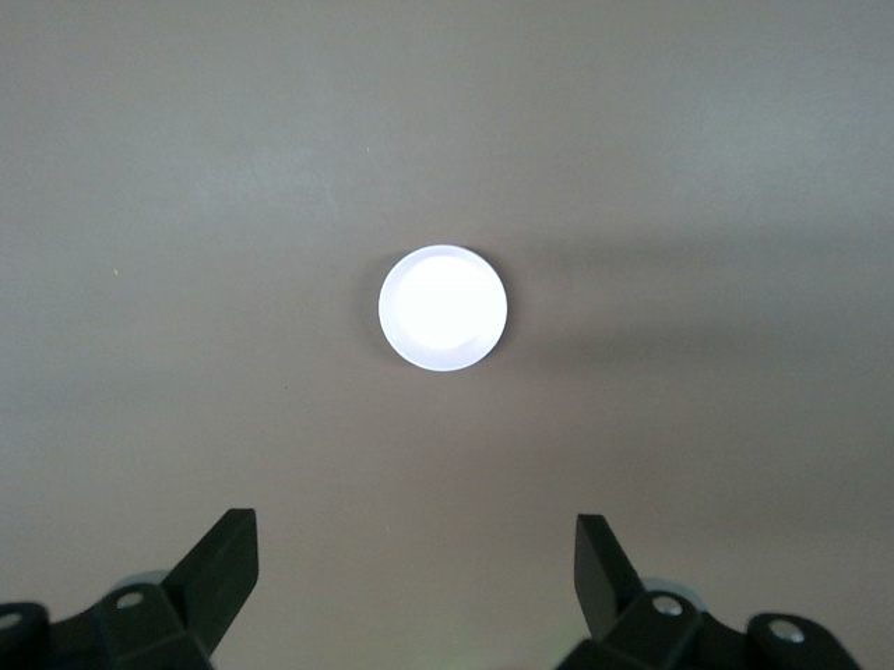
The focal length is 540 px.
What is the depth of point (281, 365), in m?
0.562
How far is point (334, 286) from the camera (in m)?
0.543
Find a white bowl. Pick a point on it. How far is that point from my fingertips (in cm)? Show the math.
Where the fingertips would meet: pixel (417, 545), depth ≈ 16.4 cm
White bowl: pixel (443, 306), depth ≈ 54.3 cm
Ahead = object depth - fingertip depth = 54.3 - 16.4 = 37.9 cm
Right of the fingertips ≈ 0.2 cm
Down from the fingertips ≈ -9.7 cm
Straight-line distance = √(ahead² + right² + down²) = √(37.9² + 0.2² + (-9.7)²) = 39.1 cm
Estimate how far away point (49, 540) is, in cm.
61.2
